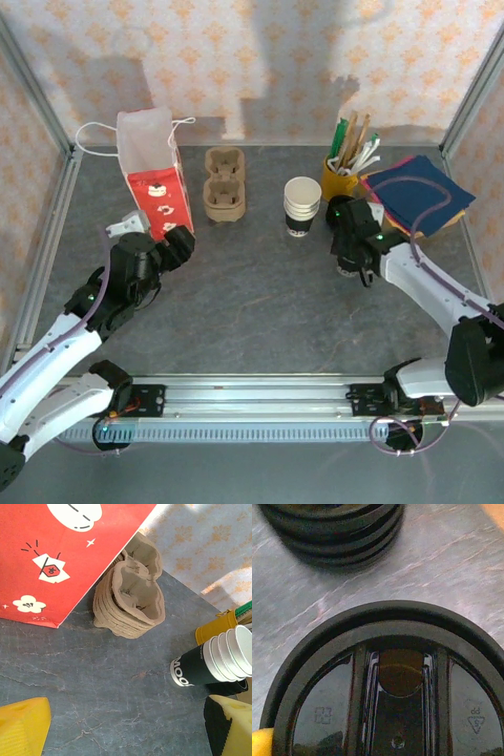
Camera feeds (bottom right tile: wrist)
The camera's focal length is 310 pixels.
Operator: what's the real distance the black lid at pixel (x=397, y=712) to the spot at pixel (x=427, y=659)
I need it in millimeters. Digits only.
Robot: 18
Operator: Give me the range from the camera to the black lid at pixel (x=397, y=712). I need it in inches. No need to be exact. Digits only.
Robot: 3
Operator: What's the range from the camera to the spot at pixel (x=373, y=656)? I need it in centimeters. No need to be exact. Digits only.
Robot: 9
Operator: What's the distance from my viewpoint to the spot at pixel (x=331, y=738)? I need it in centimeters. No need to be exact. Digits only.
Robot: 8
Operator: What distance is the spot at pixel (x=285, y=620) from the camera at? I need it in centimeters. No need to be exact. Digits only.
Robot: 22
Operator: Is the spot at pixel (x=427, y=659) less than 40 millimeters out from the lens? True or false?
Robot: False.
